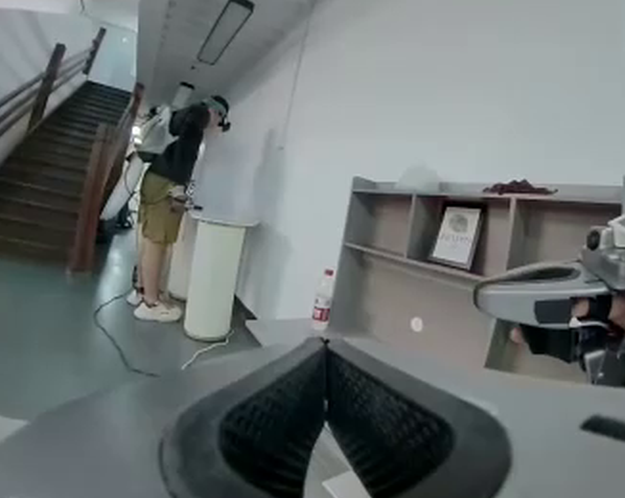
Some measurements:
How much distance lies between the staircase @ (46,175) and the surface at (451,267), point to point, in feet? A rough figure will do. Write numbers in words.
Twelve feet
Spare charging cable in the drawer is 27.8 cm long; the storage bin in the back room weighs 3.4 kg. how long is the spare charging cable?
27.8 cm
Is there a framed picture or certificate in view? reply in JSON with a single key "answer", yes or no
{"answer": "yes"}
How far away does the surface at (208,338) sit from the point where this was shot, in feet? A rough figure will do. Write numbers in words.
Five feet
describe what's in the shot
A gripper points over a grey desk with a bottle and a shelf unit, while a person in a dark top and khaki shorts stands at a white stand near a staircase.
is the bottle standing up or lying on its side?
The bottle is standing upright.
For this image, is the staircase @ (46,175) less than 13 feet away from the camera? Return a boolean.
True
